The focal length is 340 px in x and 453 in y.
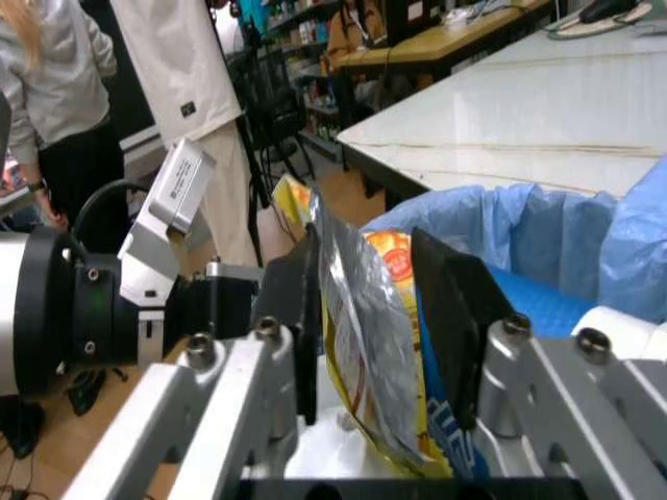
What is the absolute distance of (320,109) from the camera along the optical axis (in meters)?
3.17

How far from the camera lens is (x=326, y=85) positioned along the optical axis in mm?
3048

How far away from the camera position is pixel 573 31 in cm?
79.5

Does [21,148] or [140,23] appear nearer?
[140,23]

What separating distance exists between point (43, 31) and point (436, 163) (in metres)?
1.53

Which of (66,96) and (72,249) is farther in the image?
(66,96)

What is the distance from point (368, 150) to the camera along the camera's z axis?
0.69m

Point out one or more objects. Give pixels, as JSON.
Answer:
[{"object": "light crinkly foil wrapper", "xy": [364, 324]}]

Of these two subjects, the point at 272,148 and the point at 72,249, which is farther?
the point at 272,148

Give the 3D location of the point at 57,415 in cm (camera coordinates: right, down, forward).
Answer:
(-144.1, 64.4, 176.4)

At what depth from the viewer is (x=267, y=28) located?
12.426 feet

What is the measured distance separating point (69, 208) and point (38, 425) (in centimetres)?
85.8

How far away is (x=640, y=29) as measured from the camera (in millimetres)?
642

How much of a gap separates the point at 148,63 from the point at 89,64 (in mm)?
591

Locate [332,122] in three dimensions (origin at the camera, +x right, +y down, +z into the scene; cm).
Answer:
(2.4, -87.4, 301.8)

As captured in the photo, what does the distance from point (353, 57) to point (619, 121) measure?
1.74m

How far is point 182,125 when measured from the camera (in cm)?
114.5

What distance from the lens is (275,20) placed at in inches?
146.14
